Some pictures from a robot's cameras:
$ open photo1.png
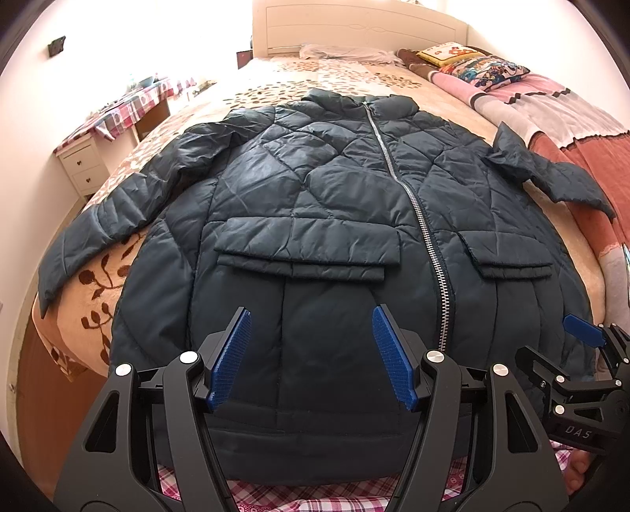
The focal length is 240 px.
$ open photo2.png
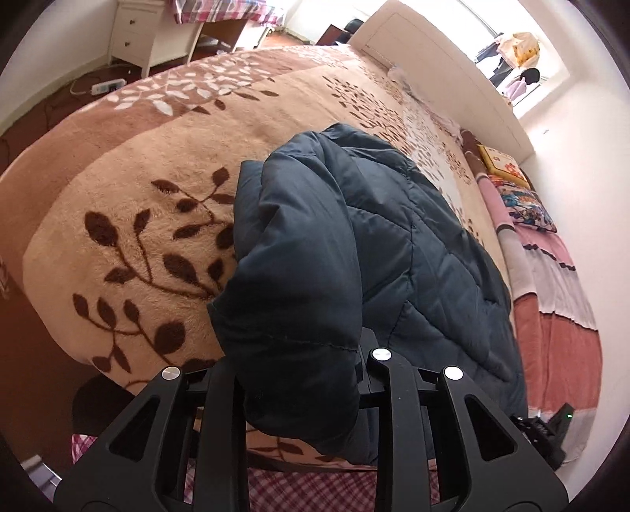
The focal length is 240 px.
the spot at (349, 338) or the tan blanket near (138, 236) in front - The spot at (349, 338).
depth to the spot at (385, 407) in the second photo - 60 mm.
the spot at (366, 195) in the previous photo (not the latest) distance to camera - 218 mm.
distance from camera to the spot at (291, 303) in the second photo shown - 72 mm.
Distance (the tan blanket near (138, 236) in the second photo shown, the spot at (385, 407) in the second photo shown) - 179 mm.
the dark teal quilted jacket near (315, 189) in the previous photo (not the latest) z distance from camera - 225 mm.
